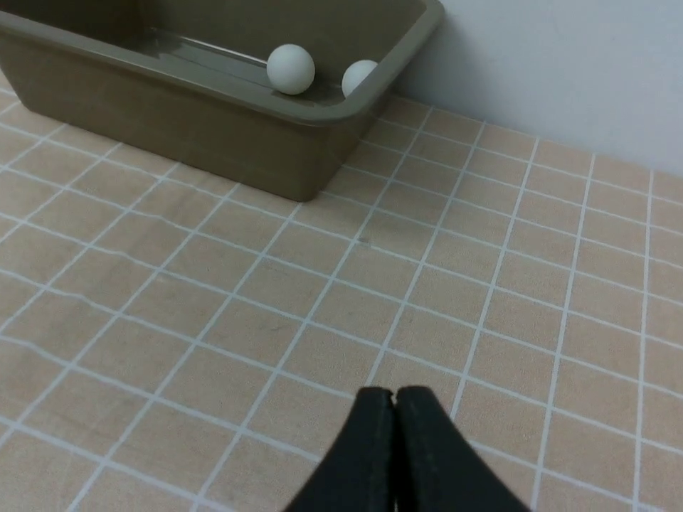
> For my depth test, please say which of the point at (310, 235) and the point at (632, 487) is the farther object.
The point at (310, 235)
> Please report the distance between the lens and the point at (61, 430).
~31.3 cm
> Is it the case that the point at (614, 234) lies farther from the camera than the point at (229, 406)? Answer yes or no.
Yes
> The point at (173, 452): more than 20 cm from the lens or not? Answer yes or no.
Yes
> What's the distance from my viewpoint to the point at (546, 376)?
~36.0 cm
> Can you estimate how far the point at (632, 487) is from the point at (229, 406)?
~20.6 cm
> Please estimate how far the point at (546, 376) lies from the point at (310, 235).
~17.4 cm
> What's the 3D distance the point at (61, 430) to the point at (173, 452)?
~5.4 cm
